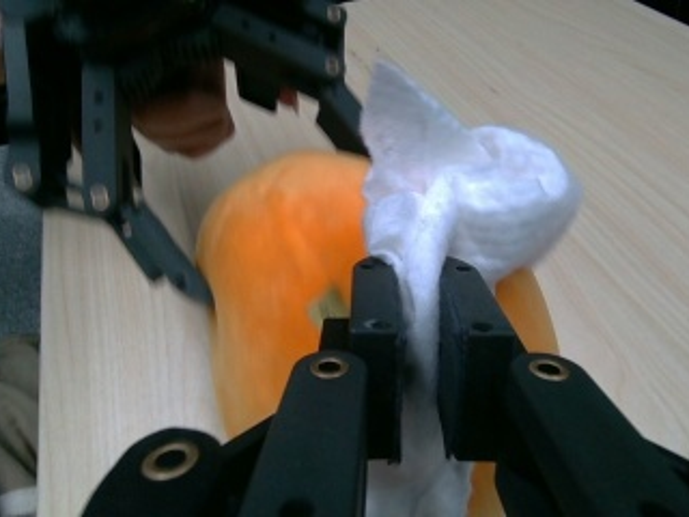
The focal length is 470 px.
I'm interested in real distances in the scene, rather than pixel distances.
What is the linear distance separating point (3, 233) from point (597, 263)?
1.46 metres

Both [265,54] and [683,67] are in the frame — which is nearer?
[265,54]

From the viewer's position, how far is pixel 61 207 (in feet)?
0.51

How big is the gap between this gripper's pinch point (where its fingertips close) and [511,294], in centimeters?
3.1

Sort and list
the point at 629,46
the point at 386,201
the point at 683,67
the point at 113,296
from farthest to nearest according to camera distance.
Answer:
1. the point at 629,46
2. the point at 683,67
3. the point at 113,296
4. the point at 386,201

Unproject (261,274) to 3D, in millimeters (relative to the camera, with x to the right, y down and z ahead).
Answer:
(-18, 4, 104)

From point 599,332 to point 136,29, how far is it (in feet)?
0.79

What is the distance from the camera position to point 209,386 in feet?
0.72

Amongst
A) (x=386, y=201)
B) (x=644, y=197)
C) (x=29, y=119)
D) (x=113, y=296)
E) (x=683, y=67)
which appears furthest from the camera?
(x=683, y=67)

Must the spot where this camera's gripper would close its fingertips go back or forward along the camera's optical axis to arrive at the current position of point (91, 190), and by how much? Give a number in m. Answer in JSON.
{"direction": "forward", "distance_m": 0.038}

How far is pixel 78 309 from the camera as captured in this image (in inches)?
9.86

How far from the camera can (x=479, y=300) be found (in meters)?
0.08

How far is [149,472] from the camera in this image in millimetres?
54

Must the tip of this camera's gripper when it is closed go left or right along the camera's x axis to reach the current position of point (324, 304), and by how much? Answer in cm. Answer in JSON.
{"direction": "left", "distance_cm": 1.8}

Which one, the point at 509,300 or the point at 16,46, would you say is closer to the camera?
the point at 509,300

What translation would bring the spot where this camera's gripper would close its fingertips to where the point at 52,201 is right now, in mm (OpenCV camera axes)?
(-106, -25, 40)

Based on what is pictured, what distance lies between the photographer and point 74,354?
0.762 feet

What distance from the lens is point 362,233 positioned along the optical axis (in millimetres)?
107

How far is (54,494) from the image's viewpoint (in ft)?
0.62

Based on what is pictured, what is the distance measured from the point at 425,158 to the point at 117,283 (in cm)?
20.9

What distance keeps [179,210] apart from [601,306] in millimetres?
252

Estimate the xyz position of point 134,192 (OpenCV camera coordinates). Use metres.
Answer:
(-0.069, -0.022, 0.157)

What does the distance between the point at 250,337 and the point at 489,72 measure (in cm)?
38.2

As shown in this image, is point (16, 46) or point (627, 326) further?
point (627, 326)

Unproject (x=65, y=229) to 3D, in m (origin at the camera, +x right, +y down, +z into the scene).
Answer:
(-0.170, -0.018, 0.291)

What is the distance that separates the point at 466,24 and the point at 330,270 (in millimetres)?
464

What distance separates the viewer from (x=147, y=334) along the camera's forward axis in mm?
238
